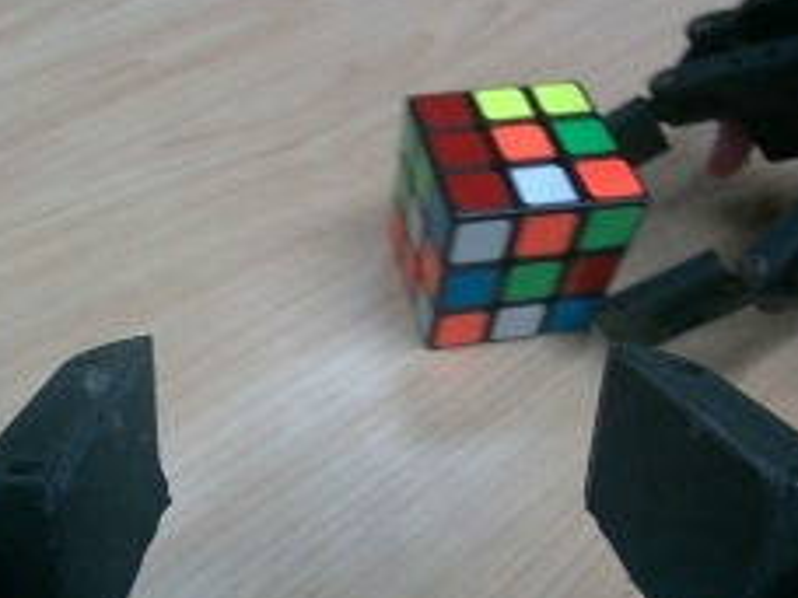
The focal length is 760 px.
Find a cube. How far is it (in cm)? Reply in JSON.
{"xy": [523, 194], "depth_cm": 20.3}
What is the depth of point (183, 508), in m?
0.211
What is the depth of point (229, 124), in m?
0.311
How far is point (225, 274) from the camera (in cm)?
26.2
